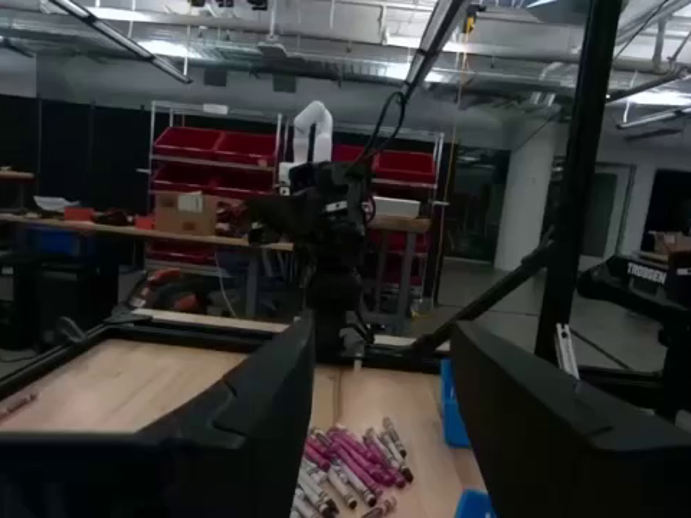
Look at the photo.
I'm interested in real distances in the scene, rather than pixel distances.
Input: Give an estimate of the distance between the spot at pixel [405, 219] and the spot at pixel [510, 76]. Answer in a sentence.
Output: A straight line from the spot at pixel [405, 219] to the spot at pixel [510, 76] would be 2.57 metres long.
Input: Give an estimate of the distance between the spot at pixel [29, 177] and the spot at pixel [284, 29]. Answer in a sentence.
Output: A straight line from the spot at pixel [29, 177] to the spot at pixel [284, 29] would be 2.25 metres long.
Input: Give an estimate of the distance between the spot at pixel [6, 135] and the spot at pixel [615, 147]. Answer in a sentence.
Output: A straight line from the spot at pixel [6, 135] to the spot at pixel [615, 147] would be 5.59 metres long.
